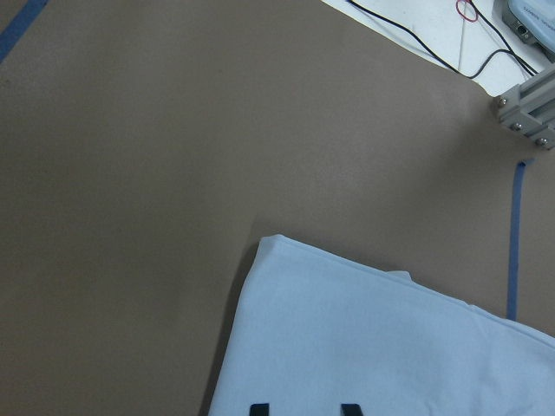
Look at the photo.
how far away is point (247, 174) from the camera in this shot
In millimetres, please. A rough figure will do. Leave out the unit.
Answer: 269
What depth would a depth sensor at the camera report for point (147, 181)? In millimetres, please. A rough figure will do. Leave out the unit.
Answer: 243
What's the z-distance of point (55, 131) from the camera? In millimetres, please. A rough figure will do. Leave out the unit.
Answer: 233
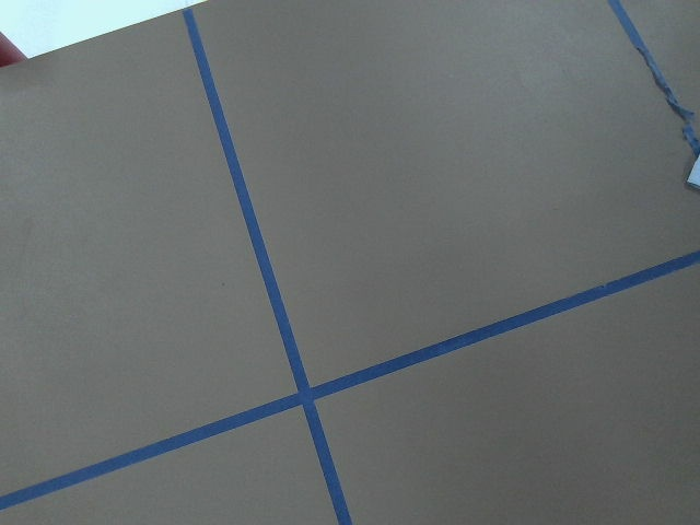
how far away is point (450, 394) from the camera in this shot
In millimetres, please. A rough figure will do. Leave out the unit.
Answer: 415
What depth would a depth sensor at the camera report for point (14, 447)? In millimetres, please. A rough figure will do. Leave out the unit.
Answer: 416
What's the z-distance of point (416, 79) from the camera? In millimetres, please. A rough figure will do. Leave out the unit.
Answer: 483
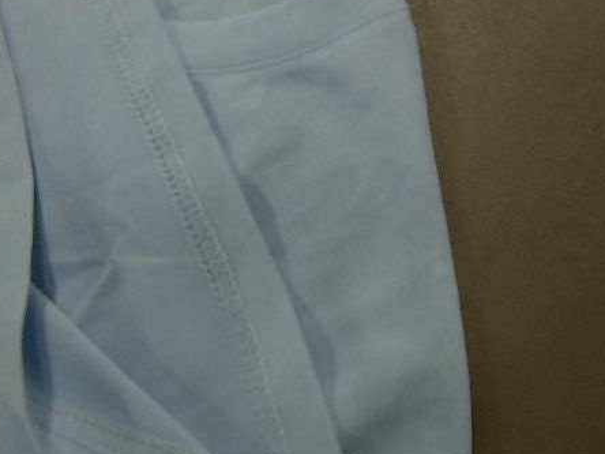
how far away is point (210, 37) from the camera in this shot
In millimetres, please. A rough figure will do. Leave out the unit.
Answer: 193
What depth would a depth sensor at the camera report for point (173, 259)? In millimetres, please. A rough figure will do. Leave out the unit.
Answer: 180
What's the z-distance of point (0, 83) from the camera? In millimetres, please. A rough figure will do. Leave out the unit.
Answer: 209
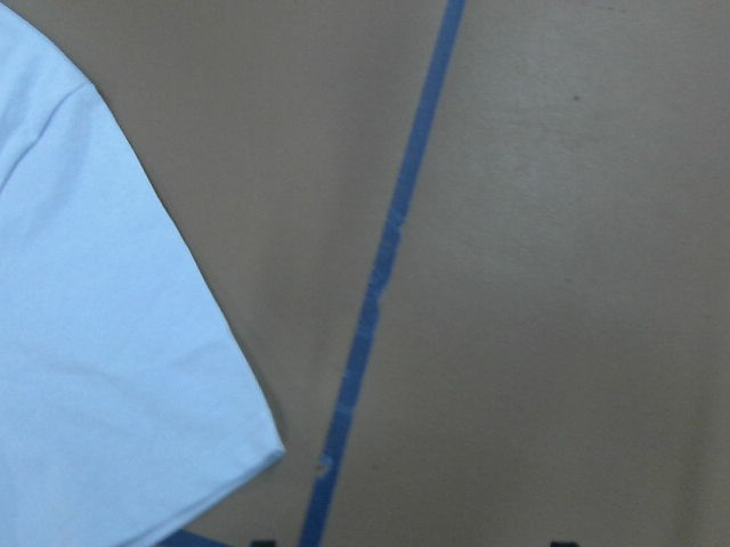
how far away is point (491, 123) from the camera in this shot
In millimetres, please. A rough figure will do. Leave out the unit.
Answer: 280
What depth would a depth sensor at the camera report for point (321, 370)? In millimetres, please. A rough figure will do. Leave out the unit.
Answer: 258
What's the z-distance of point (342, 452) from the camera? In millimetres, please. A rough figure will do. Leave out the unit.
Answer: 249
